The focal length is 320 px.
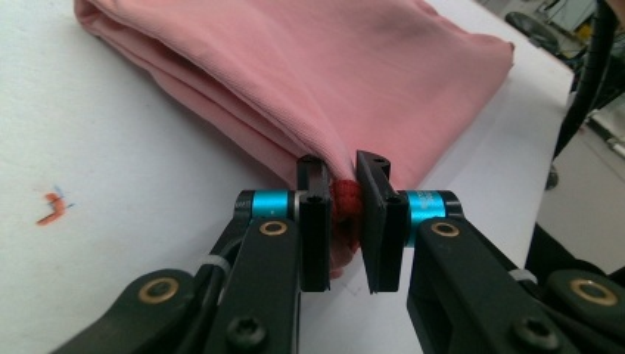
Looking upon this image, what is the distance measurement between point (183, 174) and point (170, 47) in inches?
2.39

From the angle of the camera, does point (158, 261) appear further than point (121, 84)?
No

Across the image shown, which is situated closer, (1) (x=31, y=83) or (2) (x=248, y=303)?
(2) (x=248, y=303)

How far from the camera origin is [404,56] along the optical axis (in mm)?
245

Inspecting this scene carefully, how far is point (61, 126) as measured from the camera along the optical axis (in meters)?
0.117

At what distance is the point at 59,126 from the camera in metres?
0.117

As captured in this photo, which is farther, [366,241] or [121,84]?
[121,84]

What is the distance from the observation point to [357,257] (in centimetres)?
11.9

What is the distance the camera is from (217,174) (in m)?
0.130

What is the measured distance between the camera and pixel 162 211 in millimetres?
112

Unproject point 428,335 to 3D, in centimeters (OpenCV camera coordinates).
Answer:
(2.6, 3.5, 7.1)

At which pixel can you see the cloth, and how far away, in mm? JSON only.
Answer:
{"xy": [310, 67], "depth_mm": 205}

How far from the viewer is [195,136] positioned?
0.446 ft

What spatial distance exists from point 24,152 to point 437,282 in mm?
132

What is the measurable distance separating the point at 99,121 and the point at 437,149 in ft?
0.570

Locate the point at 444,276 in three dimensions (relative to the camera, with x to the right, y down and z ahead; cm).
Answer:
(2.5, 1.9, 6.1)

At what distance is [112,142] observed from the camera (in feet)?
0.397

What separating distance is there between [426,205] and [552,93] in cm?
40.6
